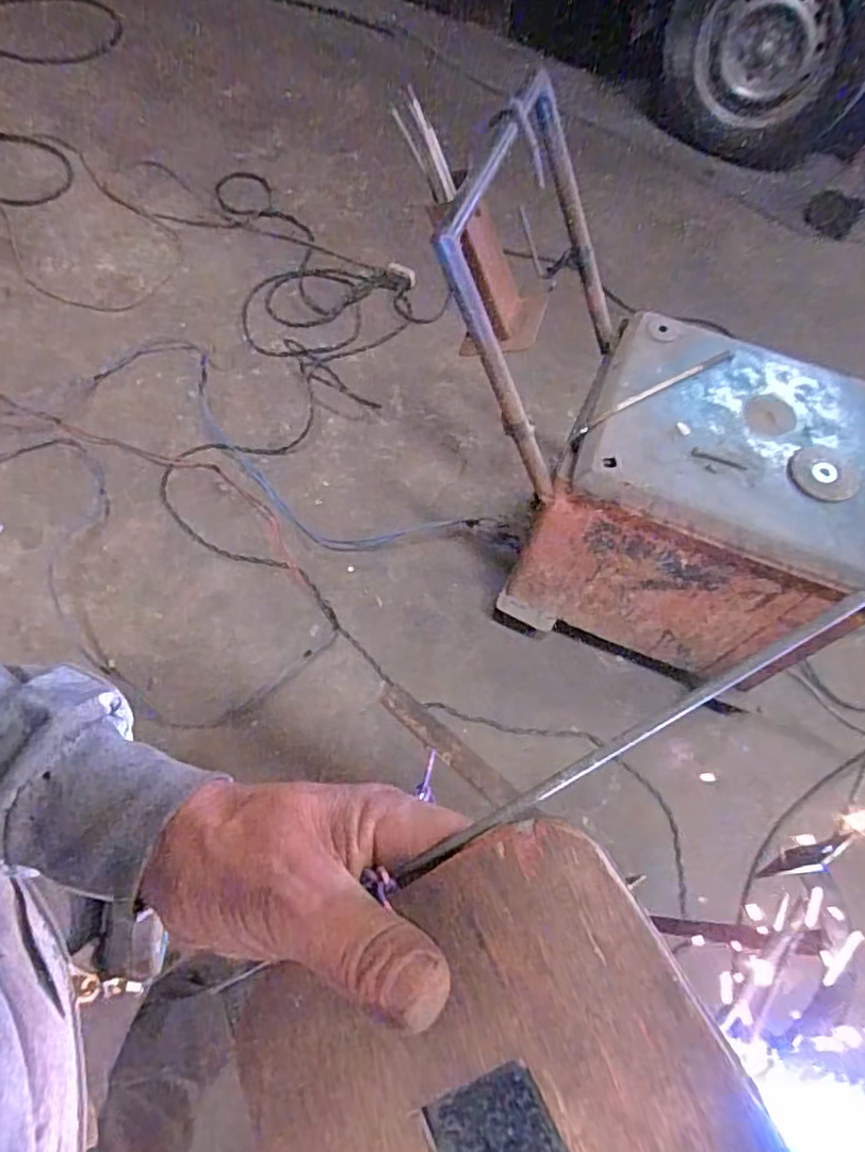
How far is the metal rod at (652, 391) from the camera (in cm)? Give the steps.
Edge pixels: (572, 436), (730, 351)
True size ≈ 26.5 cm
Size in the image = √((730 − 572)² + (436 − 351)²) = 179 px
Focal length ≈ 660 px
Depth = focal length × true size / size in the image = 660 × 26.5 / 179 = 97.7 cm
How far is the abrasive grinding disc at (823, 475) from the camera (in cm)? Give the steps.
Edge pixels: (788, 474), (858, 474)
True size ≈ 10.0 cm
Size in the image = 858 − 788 = 70 px
Depth = focal length × true size / size in the image = 660 × 10.0 / 70 = 94.3 cm
